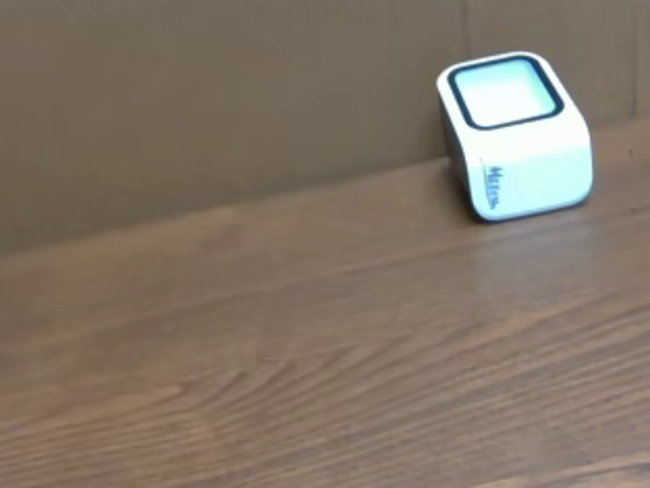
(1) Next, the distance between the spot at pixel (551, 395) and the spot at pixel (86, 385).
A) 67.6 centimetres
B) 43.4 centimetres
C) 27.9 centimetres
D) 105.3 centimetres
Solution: C
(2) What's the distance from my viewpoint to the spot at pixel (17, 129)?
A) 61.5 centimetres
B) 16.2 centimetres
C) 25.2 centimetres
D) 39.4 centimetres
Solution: A
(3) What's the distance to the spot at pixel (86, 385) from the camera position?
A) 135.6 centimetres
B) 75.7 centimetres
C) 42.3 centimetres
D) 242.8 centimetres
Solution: C
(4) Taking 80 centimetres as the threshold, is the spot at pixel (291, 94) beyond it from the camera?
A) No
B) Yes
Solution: A
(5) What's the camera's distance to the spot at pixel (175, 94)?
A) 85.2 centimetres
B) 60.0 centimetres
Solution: B
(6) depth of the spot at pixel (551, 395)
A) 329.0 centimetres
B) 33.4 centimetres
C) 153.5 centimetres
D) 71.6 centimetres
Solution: B
